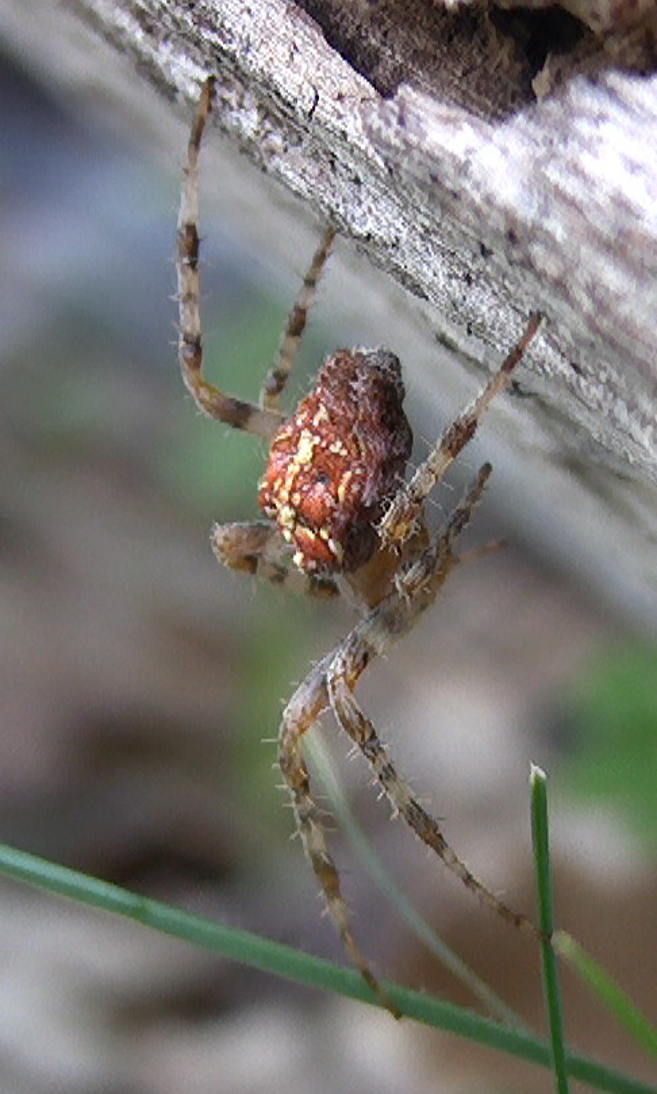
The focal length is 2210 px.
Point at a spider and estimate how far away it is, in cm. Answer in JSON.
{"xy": [339, 530], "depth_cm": 7.0}
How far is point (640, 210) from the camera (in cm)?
5.2
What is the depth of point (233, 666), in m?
0.09
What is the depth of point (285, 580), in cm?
7.5
